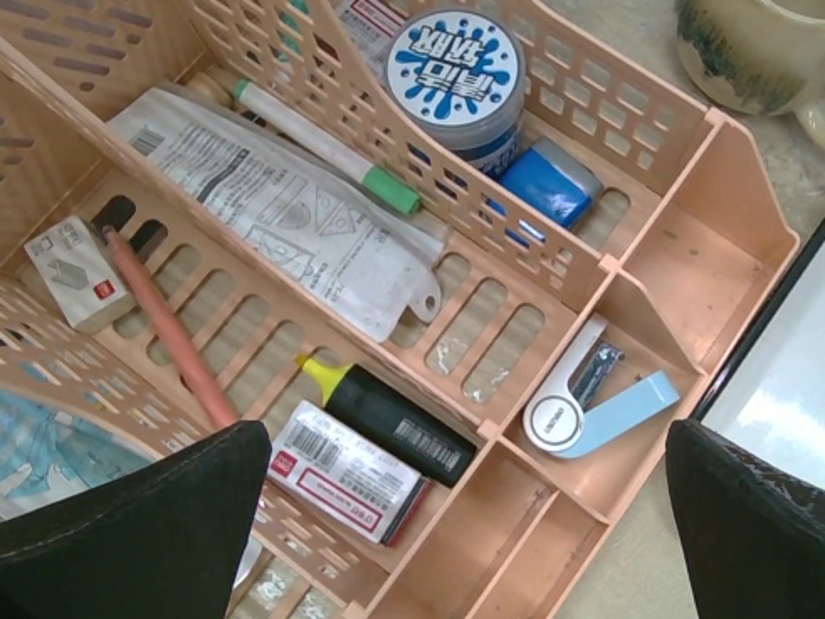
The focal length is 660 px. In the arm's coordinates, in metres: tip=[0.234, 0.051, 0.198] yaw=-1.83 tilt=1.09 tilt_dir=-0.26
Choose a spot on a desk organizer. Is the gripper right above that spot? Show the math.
Desk organizer: at (83, 9)
Going straight down, the gripper lands at: (474, 460)
Offset right in the image ≈ -0.174 m
Offset up in the image ≈ 0.192 m
Image right, in the arm's axes = (cos(yaw), sin(yaw)) = (cos(-1.83), sin(-1.83)) = (-0.256, -0.967)
Image up, in the arm's axes = (-sin(yaw), cos(yaw)) = (0.967, -0.256)
Move = offset right × image right + offset up × image up = -0.174 × (-0.256, -0.967) + 0.192 × (0.967, -0.256) = (0.230, 0.119) m
Goal = tip + move = (0.234, 0.051) + (0.230, 0.119) = (0.464, 0.170) m
Distance to move = √(0.230² + 0.119²) = 0.259 m
Lined up (within 0.02 m)? 0.259 ≥ 0.02, so no
